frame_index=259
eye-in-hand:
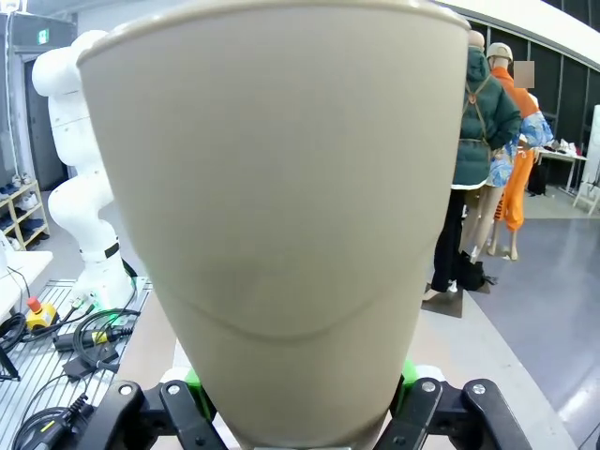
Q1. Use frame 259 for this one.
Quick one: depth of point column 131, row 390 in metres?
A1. 0.09m

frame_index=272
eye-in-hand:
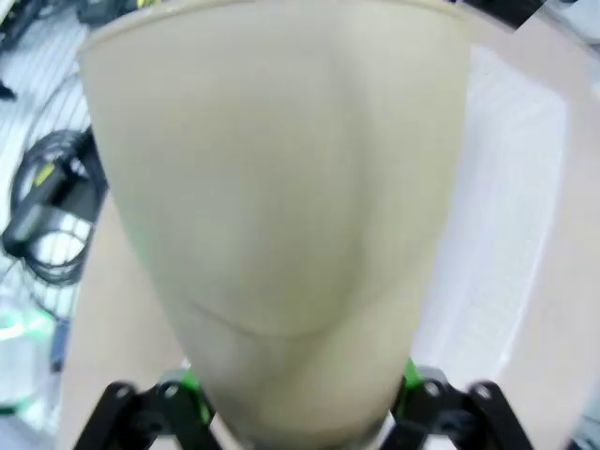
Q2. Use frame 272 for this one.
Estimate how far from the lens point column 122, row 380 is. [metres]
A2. 0.28m

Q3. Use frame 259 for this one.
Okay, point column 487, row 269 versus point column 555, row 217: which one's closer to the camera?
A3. Point column 487, row 269

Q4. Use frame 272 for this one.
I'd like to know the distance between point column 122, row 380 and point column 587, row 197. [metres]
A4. 0.52m

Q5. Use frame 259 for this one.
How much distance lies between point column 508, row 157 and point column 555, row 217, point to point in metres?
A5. 2.55m

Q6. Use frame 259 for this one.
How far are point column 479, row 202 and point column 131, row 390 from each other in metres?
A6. 2.29m

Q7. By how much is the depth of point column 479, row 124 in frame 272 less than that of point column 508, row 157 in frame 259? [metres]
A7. 1.52m

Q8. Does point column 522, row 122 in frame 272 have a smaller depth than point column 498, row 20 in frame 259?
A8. Yes

